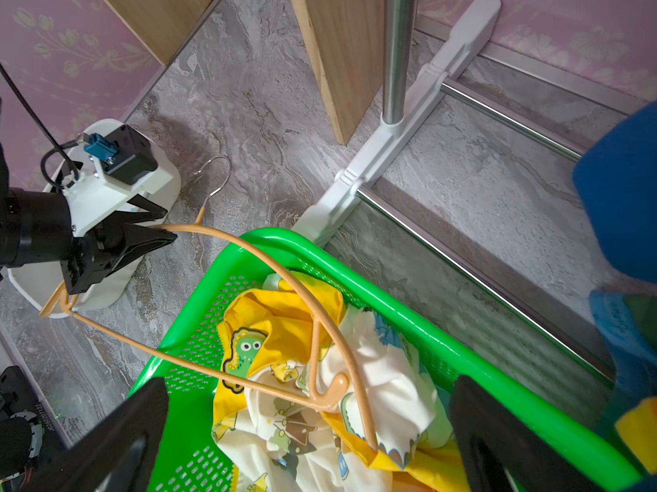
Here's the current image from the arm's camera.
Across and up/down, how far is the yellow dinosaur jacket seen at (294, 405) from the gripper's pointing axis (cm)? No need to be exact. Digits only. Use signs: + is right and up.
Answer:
[-1, -16]
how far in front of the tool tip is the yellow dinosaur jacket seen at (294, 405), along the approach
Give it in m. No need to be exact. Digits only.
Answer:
0.10
